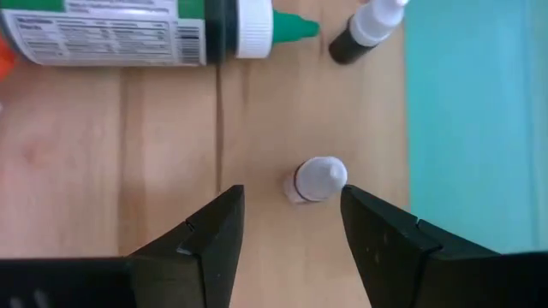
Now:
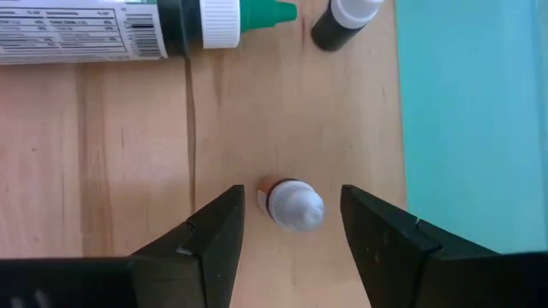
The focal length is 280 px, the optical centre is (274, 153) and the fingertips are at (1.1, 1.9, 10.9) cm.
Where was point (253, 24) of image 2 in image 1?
[278, 38]
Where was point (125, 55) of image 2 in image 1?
[170, 61]
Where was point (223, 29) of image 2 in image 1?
[256, 42]
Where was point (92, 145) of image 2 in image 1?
[129, 142]
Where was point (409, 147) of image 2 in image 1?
[413, 152]
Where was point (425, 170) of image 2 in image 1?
[426, 173]
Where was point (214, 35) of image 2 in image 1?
[248, 47]
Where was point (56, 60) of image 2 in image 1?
[108, 63]
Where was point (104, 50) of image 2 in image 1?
[153, 56]
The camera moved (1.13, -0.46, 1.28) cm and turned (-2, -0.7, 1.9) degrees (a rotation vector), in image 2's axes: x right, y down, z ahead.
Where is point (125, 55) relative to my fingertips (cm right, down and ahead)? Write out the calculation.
Same point in image 1: (170, 61)
Lens distortion: small
With the camera's turn undone = (170, 61) rotated by (2, 0.7, -1.9) degrees = (169, 54)
Shift in x = 169 - 125 = 44 px
Pixels from centre = 169 - 274 = -105 px
Depth = (focal length * move right - pixels from centre * move ahead) / shift = (280 * 1.13 - (-105) * 1.28) / 44 = (316.4 - (-134.4)) / 44 = 450.8 / 44 = 10.2 cm
Right of the camera = (x - centre x) * depth / focal length = (125 - 274) * 10.2 / 280 = -5.4 cm
Down from the camera = (y - centre y) * depth / focal length = (55 - 153) * 10.2 / 280 = -3.6 cm
Offset = (right, down, depth) - fingertips = (-5.4, -3.6, 10.2) - (1.1, 1.9, 10.9) = (-6.5, -5.5, -0.7) cm
Between the fingers? no
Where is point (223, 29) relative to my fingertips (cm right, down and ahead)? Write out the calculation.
Same point in image 1: (256, 42)
Lens distortion: small
With the camera's turn undone = (256, 42) rotated by (2, 0.7, -1.9) degrees = (255, 31)
Shift in x = 255 - 223 = 32 px
Pixels from centre = 255 - 274 = -19 px
Depth = (focal length * move right - pixels from centre * move ahead) / shift = (280 * 1.13 - (-19) * 1.28) / 32 = (316.4 - (-24.32)) / 32 = 340.72 / 32 = 10.6 cm
Right of the camera = (x - centre x) * depth / focal length = (223 - 274) * 10.6 / 280 = -1.9 cm
Down from the camera = (y - centre y) * depth / focal length = (29 - 153) * 10.6 / 280 = -4.7 cm
Offset = (right, down, depth) - fingertips = (-1.9, -4.7, 10.6) - (1.1, 1.9, 10.9) = (-3.0, -6.6, -0.3) cm
Between the fingers? no
